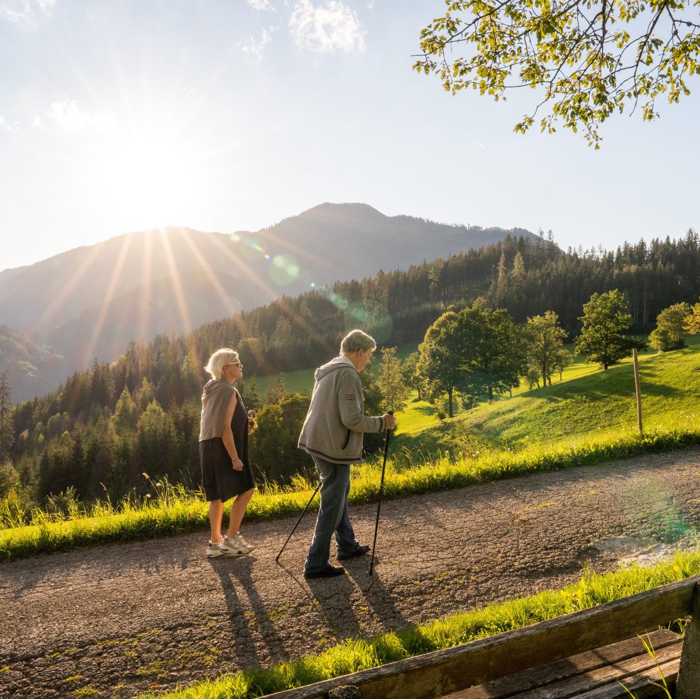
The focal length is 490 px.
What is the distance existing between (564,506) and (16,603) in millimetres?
6892

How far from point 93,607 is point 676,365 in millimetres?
41052

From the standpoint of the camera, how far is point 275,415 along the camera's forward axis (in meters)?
45.7

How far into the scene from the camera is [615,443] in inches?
407

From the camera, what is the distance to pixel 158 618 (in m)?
4.52

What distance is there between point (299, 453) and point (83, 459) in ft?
108

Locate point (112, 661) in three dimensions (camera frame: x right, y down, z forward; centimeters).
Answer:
(-191, 250, 391)

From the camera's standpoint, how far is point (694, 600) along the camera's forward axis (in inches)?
97.4

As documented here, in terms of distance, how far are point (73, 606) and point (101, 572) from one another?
0.87 metres

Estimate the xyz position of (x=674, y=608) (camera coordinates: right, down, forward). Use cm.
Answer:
(172, 137, 259)

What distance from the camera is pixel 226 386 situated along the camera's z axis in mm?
6270

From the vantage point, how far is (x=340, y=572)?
5.32 meters

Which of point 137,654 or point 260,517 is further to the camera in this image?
point 260,517

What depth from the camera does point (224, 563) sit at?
19.0 feet

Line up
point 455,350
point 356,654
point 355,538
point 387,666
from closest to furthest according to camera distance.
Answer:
point 387,666 < point 356,654 < point 355,538 < point 455,350

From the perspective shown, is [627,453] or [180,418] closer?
[627,453]

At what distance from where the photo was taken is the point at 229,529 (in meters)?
6.16

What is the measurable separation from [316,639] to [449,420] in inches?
1615

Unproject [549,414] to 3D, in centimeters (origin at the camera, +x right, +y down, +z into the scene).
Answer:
(1285, 418, 3142)

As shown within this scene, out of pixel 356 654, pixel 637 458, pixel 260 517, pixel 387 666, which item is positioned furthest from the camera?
pixel 637 458

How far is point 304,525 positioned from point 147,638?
3023mm

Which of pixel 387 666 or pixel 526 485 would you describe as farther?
pixel 526 485

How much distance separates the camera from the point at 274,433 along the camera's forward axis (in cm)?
4391
